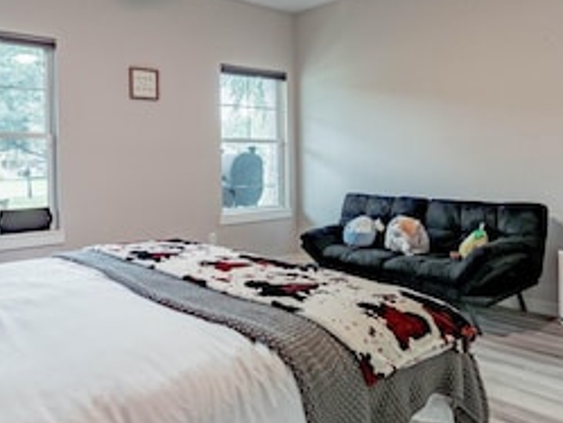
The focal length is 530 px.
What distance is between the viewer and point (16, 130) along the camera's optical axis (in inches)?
151

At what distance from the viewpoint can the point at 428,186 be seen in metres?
4.69

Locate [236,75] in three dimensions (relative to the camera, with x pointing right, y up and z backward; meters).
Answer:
(-0.47, 1.41, -5.26)

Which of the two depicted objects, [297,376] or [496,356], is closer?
[297,376]

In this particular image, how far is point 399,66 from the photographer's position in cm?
479

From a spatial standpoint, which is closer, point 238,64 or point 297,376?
point 297,376

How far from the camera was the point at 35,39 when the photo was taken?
12.4ft

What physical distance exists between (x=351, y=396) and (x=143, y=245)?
1801 millimetres

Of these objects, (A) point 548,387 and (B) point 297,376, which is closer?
(B) point 297,376

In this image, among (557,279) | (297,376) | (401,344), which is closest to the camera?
(297,376)

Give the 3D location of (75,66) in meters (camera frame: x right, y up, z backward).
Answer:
(-1.61, 1.15, -3.99)

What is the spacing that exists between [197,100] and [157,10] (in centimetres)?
87

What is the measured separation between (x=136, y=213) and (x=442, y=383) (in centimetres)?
317

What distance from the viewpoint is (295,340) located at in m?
1.60

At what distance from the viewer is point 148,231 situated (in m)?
4.57

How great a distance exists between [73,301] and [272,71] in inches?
157

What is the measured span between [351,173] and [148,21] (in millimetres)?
2401

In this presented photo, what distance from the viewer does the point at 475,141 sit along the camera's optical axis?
4.33 metres

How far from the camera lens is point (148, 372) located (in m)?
1.37

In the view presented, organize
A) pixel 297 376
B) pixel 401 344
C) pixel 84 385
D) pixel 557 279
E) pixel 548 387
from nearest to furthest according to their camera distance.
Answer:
pixel 84 385 → pixel 297 376 → pixel 401 344 → pixel 548 387 → pixel 557 279

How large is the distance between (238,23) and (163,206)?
1975 millimetres

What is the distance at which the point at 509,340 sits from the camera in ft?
11.4

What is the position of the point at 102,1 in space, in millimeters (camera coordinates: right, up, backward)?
(-1456, 1722, -4105)
